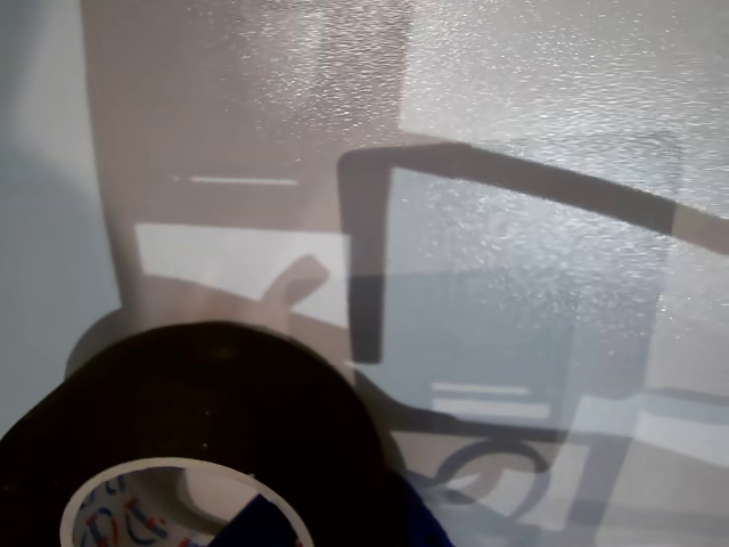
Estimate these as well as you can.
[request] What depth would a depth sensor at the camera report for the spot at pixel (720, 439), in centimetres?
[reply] Looks like 5.9 cm.
